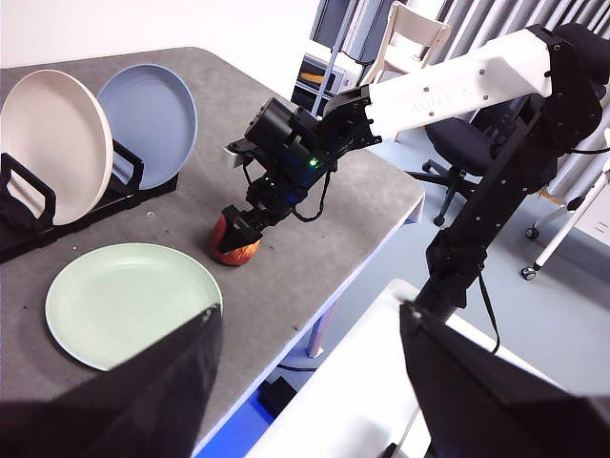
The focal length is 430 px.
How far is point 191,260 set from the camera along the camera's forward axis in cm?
60.3

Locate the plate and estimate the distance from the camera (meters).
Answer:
(129,301), 0.551 meters

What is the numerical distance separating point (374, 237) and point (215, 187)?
313 millimetres

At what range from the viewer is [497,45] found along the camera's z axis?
478mm

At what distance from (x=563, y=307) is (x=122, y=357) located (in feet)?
7.598

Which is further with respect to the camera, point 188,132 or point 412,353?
point 188,132

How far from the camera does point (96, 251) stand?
1.858ft

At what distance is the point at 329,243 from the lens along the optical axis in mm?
775

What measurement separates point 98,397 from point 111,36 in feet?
3.686

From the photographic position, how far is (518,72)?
0.468 metres

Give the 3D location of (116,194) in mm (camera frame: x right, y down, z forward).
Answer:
(-299, -54, 665)

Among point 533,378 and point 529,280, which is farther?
point 529,280

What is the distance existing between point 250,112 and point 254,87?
0.483 feet

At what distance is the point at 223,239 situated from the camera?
621mm

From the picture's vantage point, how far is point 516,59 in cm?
46.4

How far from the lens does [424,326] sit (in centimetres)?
11.2

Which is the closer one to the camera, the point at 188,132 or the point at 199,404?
the point at 199,404

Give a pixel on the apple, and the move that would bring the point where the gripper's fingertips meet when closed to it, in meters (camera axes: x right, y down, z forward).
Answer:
(235,248), offset (-0.109, 0.001, 0.489)

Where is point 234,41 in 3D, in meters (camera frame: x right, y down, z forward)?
(-0.246, -0.599, 1.386)
